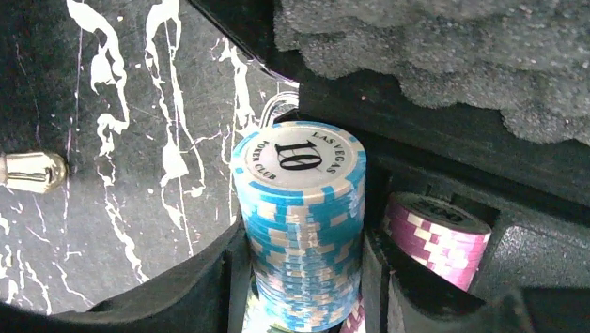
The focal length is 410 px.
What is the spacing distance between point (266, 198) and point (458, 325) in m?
0.07

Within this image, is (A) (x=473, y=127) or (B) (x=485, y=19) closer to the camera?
(B) (x=485, y=19)

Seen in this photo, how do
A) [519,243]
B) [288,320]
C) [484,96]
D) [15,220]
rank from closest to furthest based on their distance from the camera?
[484,96], [288,320], [519,243], [15,220]

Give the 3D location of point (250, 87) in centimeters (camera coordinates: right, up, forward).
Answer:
(-2.1, 3.7, 19.8)

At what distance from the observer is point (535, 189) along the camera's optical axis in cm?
13.2

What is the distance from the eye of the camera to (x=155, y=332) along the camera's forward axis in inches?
2.52

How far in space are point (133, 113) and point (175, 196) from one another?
48 millimetres

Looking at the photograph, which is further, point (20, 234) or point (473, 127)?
point (20, 234)

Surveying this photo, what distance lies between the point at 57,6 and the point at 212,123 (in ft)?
0.35

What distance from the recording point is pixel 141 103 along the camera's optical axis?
21.9 cm

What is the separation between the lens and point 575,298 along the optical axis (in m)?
0.03

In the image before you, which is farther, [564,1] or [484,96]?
[484,96]

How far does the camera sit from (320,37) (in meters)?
0.13

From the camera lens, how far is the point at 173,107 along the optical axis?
213 mm

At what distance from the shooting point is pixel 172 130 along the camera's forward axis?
8.50 inches

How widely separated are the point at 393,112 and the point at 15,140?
0.23m

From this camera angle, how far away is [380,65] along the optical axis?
0.398 feet

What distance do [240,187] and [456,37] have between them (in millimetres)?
68

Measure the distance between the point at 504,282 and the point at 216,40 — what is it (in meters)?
0.17

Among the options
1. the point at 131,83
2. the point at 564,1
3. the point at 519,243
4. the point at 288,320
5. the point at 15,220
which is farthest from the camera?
the point at 15,220

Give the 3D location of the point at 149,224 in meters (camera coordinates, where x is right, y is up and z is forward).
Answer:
(-0.080, -0.033, 0.231)

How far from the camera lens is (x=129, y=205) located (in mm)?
233

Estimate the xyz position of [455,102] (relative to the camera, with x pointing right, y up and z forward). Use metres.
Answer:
(0.051, 0.020, 0.127)
